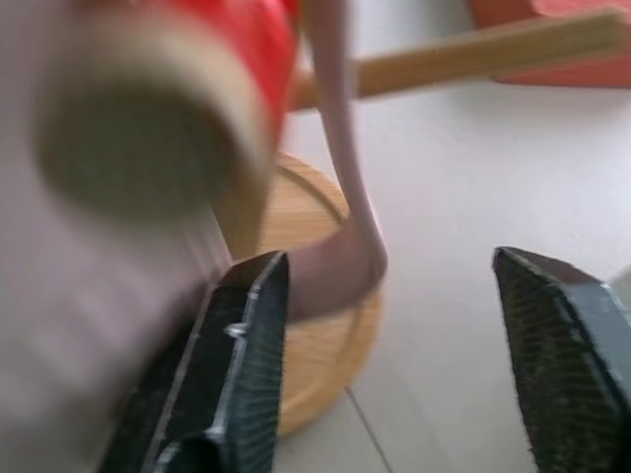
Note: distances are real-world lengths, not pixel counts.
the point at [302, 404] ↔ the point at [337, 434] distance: 1.7 centimetres
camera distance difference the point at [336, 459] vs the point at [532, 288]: 11.4 centimetres
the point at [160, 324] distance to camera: 7.1 centimetres
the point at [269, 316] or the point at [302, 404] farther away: the point at [302, 404]
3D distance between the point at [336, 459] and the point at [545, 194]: 17.9 centimetres
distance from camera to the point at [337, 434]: 19.7 centimetres
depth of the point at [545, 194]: 28.7 centimetres
